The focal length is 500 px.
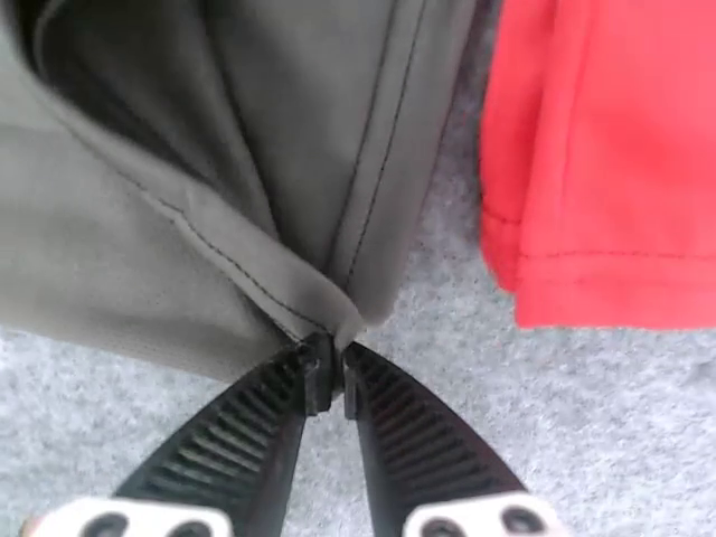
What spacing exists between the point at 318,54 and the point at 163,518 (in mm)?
96

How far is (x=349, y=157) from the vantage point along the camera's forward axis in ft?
0.399

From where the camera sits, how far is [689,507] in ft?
0.578

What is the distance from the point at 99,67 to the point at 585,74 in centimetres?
10.4

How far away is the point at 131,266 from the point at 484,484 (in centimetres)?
10.3

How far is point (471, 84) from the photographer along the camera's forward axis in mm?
117

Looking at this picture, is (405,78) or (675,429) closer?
(405,78)

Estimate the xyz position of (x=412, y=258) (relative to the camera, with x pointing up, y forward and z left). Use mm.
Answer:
(3, 137, -12)

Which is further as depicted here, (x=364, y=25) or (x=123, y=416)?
(x=123, y=416)

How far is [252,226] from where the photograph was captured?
0.123m

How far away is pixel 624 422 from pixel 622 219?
8.6 cm

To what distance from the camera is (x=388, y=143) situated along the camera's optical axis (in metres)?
0.118

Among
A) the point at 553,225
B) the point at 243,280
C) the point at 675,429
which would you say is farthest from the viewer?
the point at 675,429

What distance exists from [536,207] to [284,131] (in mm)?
60

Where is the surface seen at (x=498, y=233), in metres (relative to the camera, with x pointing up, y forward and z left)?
(0.008, 0.120, -0.031)

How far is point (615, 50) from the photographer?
90 mm

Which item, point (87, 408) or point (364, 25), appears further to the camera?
point (87, 408)

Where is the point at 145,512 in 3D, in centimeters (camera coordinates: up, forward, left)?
(-3.5, 7.2, 3.2)

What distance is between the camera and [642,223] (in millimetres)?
105

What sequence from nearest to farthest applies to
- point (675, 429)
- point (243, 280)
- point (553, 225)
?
point (553, 225) → point (243, 280) → point (675, 429)

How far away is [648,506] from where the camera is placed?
0.577 feet

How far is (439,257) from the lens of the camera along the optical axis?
0.451 feet

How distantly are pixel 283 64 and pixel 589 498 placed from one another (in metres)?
0.169
